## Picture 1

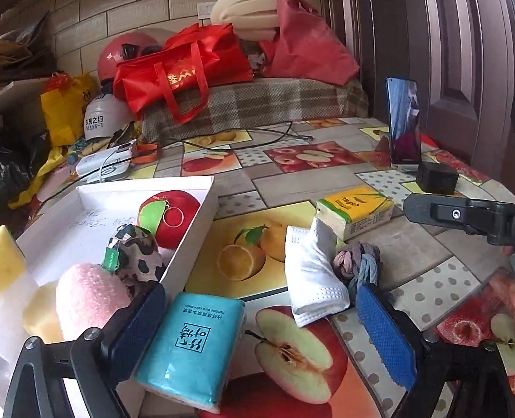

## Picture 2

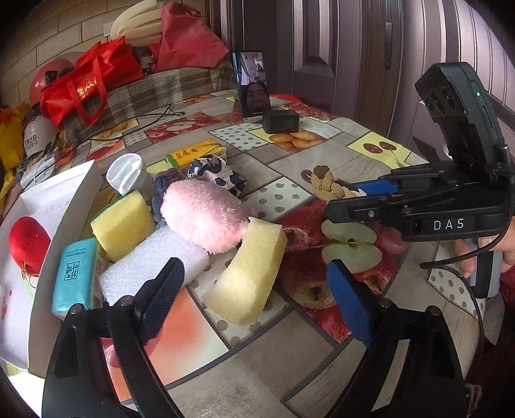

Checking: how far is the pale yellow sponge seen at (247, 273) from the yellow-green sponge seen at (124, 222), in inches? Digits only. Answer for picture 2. 4.5
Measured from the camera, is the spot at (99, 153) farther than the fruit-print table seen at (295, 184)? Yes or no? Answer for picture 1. Yes
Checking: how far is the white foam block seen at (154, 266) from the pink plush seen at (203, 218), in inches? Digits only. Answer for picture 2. 2.1
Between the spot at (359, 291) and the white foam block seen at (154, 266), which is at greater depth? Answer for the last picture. white foam block seen at (154, 266)
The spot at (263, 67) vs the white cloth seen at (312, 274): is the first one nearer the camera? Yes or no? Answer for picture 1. No
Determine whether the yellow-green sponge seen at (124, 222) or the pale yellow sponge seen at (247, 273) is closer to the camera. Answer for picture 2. pale yellow sponge
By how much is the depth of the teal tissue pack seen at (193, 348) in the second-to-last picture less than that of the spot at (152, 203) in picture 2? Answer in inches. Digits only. 1.8
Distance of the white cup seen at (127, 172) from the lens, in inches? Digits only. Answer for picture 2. 6.1
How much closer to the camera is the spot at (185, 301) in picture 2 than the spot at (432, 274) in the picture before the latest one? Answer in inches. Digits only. 1.8
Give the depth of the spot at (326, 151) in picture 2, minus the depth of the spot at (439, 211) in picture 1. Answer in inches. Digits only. 7.4
